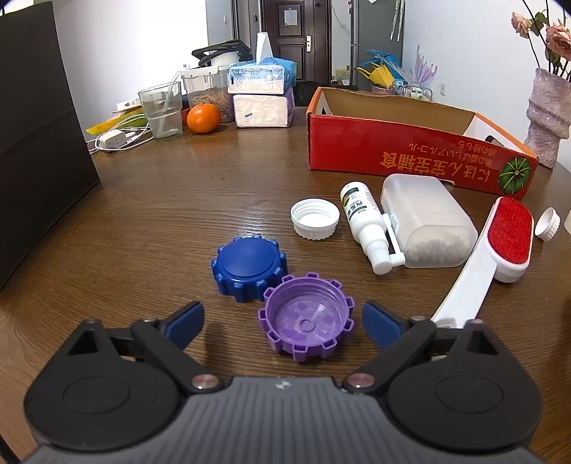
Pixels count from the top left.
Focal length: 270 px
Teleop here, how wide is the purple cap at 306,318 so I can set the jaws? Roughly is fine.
50 mm

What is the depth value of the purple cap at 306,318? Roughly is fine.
158 mm

